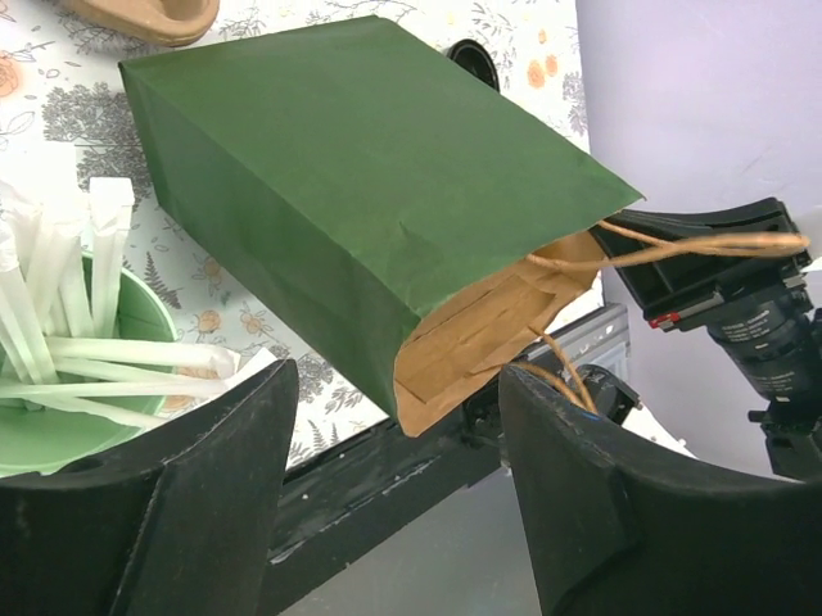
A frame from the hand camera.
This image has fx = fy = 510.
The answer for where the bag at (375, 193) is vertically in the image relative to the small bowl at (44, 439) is up.
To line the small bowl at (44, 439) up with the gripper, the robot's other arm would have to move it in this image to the right.
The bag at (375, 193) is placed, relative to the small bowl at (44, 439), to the right in this shot.
